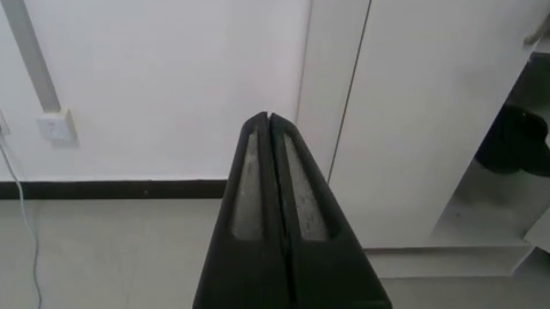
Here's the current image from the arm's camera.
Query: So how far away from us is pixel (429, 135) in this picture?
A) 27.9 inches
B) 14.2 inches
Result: A
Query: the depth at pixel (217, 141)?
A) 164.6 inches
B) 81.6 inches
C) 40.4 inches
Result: C
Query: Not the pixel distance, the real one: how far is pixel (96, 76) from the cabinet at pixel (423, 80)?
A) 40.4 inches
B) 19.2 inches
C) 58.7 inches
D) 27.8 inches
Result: D
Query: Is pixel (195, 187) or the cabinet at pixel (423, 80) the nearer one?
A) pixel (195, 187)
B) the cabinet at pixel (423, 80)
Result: B
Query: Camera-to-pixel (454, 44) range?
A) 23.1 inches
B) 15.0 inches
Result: A
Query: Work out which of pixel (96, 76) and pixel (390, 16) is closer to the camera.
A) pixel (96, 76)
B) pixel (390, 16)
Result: B
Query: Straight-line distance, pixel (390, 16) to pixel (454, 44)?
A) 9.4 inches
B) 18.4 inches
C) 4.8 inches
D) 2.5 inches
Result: C
